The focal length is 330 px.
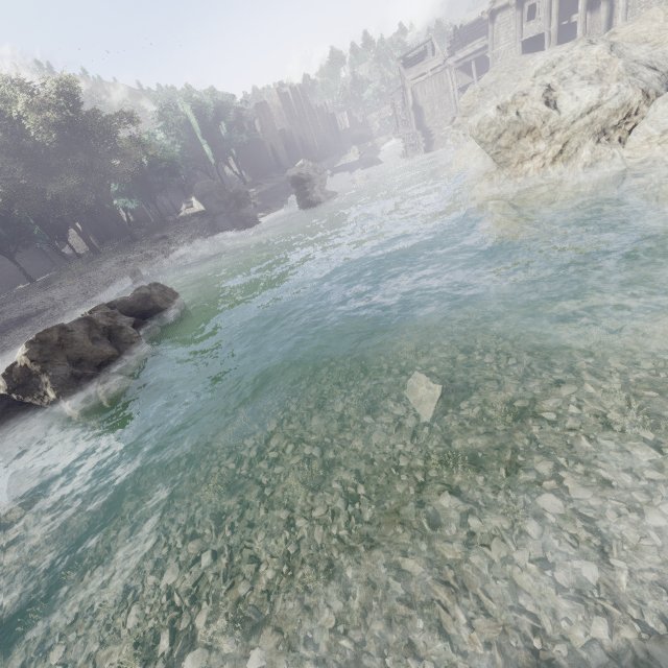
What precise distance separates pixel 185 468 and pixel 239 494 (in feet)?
5.05

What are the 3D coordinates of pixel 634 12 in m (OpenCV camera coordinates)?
(16.56, -17.77, 18.44)

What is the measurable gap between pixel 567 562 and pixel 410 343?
12.0 feet

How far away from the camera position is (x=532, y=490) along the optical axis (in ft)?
10.9

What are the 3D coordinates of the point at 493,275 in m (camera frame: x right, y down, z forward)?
(4.17, -1.55, 8.76)

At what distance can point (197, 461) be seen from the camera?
5715 millimetres

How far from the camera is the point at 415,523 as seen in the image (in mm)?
3473

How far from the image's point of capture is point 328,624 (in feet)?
9.96

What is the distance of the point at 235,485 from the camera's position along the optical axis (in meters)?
4.91

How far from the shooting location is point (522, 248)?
27.0 feet

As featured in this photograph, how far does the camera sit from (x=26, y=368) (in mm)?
6406

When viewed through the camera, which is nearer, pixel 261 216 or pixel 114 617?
pixel 114 617

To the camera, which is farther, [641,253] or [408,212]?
[408,212]

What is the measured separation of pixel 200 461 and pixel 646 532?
5.66 m

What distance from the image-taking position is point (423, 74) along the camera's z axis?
4441 centimetres

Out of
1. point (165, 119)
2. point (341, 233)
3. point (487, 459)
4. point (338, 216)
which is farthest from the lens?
point (165, 119)

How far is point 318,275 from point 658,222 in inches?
353

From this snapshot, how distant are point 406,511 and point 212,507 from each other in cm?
281

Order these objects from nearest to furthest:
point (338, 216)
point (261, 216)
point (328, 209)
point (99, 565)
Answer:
point (99, 565), point (338, 216), point (328, 209), point (261, 216)

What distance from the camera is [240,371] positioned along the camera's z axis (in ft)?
25.6

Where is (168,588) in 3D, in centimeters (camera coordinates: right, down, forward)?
(-196, 301, 396)

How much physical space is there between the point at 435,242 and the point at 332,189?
21.5 meters

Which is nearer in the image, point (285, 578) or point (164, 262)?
point (285, 578)
